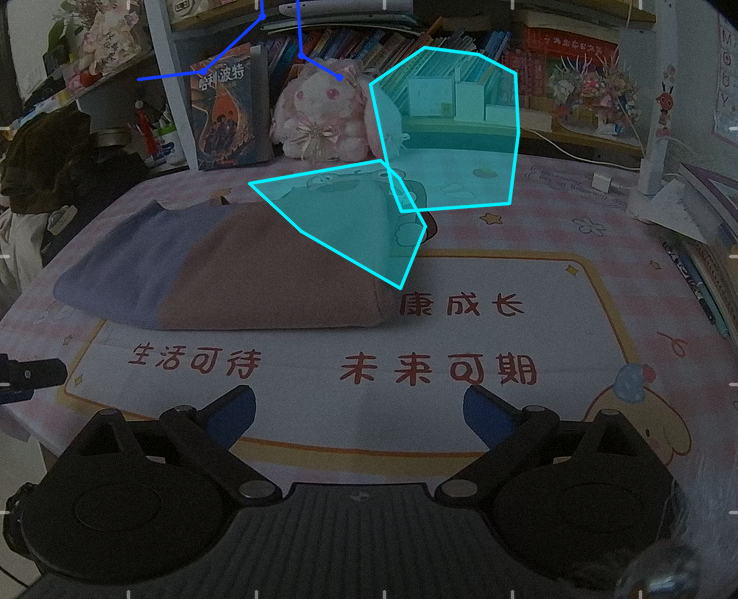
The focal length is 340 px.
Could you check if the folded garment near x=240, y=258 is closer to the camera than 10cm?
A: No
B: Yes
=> A
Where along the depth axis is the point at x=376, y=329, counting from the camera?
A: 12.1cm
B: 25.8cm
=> B
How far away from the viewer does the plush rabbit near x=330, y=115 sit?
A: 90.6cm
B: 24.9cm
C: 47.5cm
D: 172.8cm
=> C
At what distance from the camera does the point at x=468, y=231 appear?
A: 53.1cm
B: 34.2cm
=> B
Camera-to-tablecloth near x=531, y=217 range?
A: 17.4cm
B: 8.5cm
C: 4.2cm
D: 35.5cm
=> D
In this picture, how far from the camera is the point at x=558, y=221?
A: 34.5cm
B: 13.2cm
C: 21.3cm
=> A
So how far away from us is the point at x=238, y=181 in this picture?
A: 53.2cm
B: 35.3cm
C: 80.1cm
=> A
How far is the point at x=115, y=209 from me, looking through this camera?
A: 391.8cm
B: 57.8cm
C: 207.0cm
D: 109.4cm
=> B
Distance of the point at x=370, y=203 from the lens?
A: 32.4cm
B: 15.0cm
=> A
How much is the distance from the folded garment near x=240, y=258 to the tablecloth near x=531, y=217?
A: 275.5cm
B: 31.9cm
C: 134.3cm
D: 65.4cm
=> B
